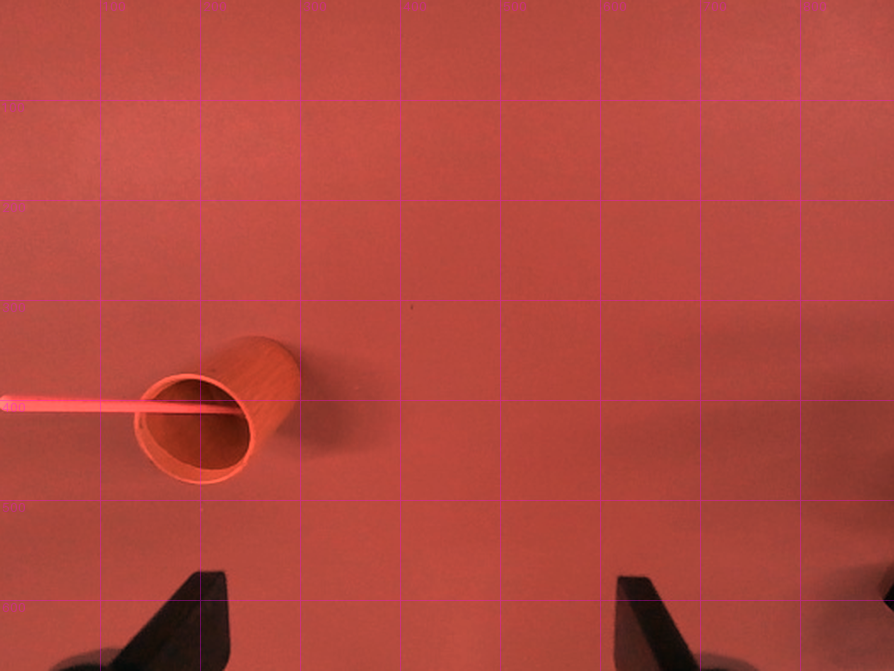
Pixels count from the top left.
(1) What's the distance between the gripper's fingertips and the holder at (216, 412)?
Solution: 40.4 centimetres
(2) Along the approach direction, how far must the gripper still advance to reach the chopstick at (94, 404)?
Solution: 23.6 centimetres
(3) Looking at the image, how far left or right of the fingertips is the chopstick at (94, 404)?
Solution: left by 21.5 centimetres
